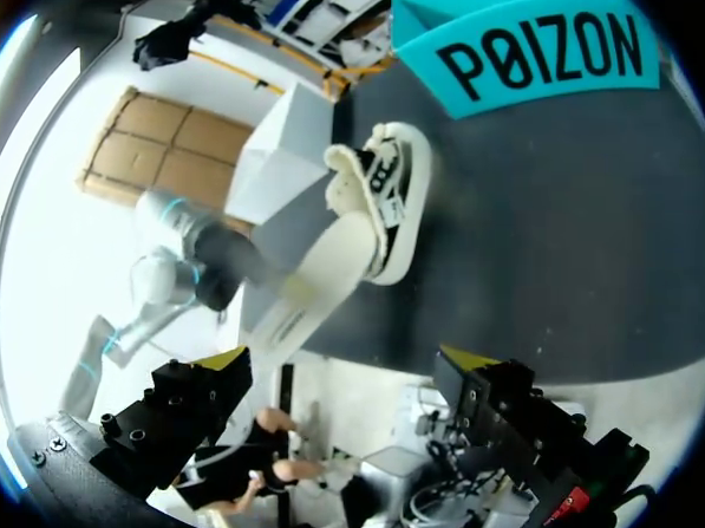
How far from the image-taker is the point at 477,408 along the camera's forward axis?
0.066 metres

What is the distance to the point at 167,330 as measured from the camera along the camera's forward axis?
1.197 meters

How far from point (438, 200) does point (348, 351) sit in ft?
0.883

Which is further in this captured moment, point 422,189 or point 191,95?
point 191,95

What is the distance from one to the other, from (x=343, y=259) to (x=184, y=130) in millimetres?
1688

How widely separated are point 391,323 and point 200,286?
27.0 centimetres

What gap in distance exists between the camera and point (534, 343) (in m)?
0.198

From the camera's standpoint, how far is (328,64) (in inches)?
74.16

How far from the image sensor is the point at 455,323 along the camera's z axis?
0.273 meters

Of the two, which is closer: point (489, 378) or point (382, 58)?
point (489, 378)

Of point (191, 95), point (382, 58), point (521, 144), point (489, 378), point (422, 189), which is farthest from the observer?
point (382, 58)

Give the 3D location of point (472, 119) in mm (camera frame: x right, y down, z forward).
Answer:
(184, -218, 302)

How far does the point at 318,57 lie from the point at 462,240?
251.5 centimetres

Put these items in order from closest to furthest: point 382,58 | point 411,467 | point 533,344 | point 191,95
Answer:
point 533,344, point 411,467, point 191,95, point 382,58

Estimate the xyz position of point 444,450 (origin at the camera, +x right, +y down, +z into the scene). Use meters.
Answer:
(0.370, 0.735, 0.735)

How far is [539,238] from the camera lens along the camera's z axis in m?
0.217

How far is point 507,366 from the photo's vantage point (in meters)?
0.073

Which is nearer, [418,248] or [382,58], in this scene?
[418,248]

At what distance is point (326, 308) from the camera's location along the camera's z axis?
0.984 ft

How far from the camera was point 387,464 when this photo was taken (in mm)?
726

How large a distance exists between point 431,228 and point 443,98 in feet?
0.644

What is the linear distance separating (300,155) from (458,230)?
0.386m

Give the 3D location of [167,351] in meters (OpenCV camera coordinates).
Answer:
(-1.145, 0.547, 1.170)
